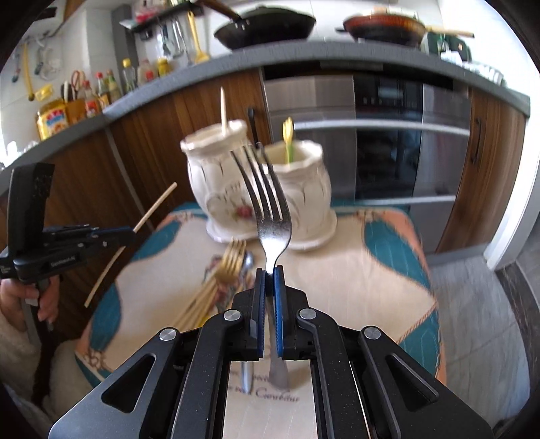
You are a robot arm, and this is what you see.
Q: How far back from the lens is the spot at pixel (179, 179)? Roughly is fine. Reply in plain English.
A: 537mm from the camera.
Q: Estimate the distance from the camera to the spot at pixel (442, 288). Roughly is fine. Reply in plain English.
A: Somewhere near 616mm.
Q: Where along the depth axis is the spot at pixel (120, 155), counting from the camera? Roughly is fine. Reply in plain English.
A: Estimated at 495mm.
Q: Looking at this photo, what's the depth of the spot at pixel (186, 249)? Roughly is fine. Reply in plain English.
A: Maybe 300mm.
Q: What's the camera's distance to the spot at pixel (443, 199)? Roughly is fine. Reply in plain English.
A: Maybe 453mm.
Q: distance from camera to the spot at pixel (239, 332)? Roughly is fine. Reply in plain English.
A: 73mm.
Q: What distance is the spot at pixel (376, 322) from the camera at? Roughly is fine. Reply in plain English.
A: Roughly 163mm from the viewpoint.
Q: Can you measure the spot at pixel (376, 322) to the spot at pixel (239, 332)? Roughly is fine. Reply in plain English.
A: It comes to 154mm.
